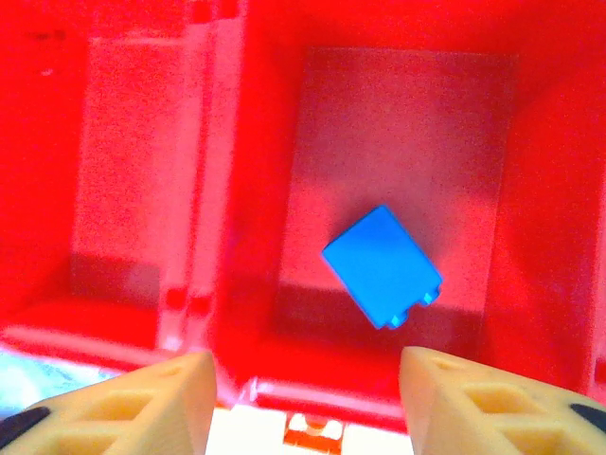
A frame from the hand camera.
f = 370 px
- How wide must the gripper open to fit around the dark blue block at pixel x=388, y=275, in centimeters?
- I'd say 3.1cm.
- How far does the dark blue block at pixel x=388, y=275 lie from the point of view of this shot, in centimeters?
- It's 14.2cm away.
